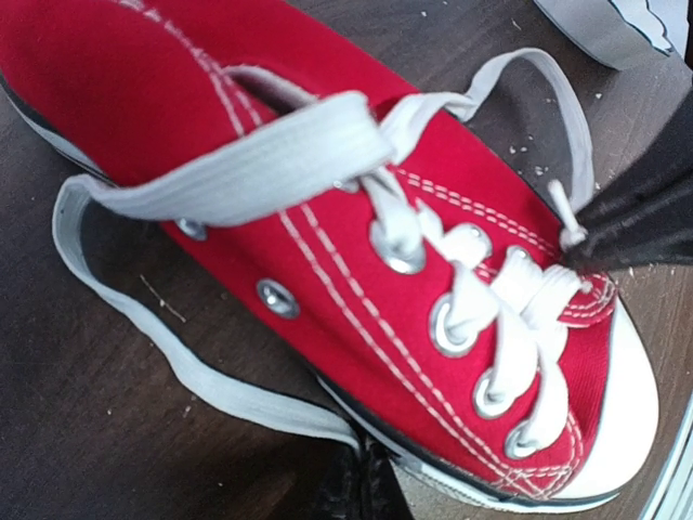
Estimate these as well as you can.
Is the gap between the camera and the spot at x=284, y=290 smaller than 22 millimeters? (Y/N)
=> N.
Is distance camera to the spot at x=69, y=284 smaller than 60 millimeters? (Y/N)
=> N.
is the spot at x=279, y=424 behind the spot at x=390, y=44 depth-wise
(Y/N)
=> N.
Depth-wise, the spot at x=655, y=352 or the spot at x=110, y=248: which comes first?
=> The spot at x=110, y=248.
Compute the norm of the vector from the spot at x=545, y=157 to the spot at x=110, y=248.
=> About 170 millimeters.
